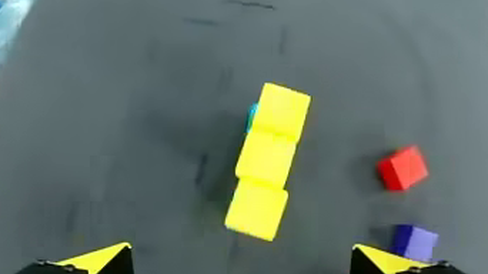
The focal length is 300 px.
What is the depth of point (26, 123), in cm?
27.9
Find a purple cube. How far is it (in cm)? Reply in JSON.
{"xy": [413, 243], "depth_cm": 21.8}
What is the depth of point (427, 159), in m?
0.263
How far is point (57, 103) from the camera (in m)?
0.282
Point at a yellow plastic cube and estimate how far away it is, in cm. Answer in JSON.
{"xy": [266, 157], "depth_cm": 17.7}
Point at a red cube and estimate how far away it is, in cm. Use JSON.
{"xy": [403, 169], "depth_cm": 23.2}
